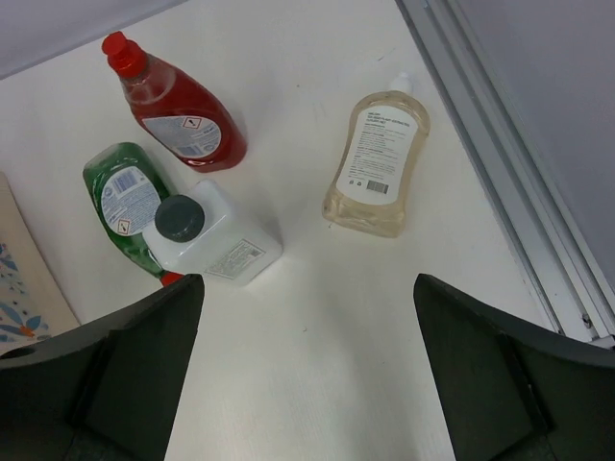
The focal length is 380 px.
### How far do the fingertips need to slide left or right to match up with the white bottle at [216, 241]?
3.0 in left or so.

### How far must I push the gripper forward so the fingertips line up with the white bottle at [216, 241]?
I'd say 4.5 in.

